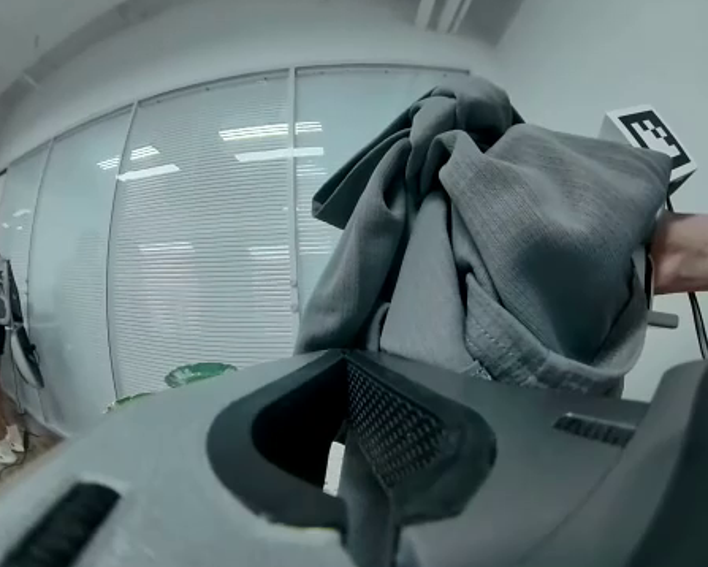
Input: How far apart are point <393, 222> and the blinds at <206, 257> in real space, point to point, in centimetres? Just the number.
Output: 112.5
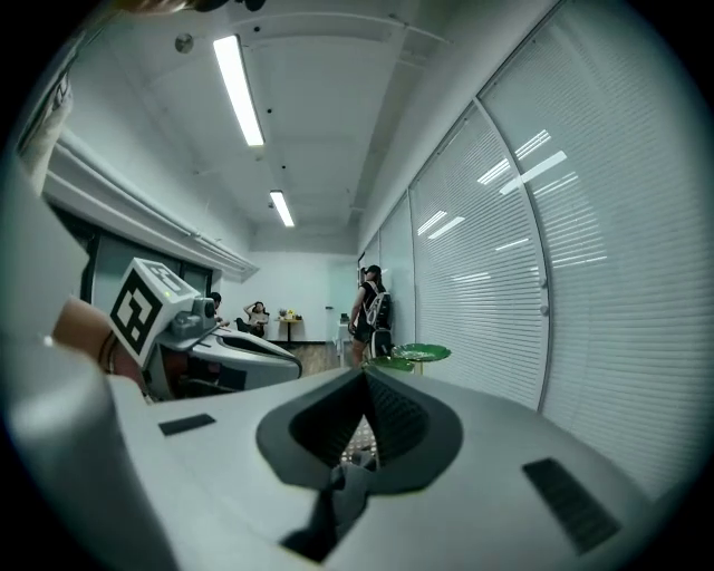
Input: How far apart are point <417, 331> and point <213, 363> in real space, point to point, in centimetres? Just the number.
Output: 155.2
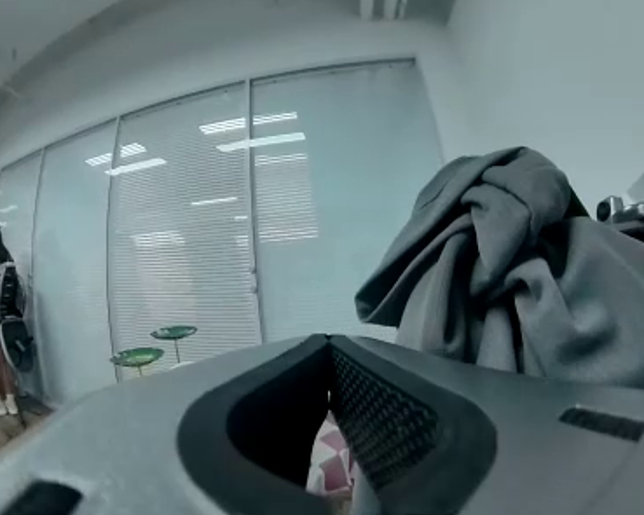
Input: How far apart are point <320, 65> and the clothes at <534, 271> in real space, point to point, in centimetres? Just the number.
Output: 169.0
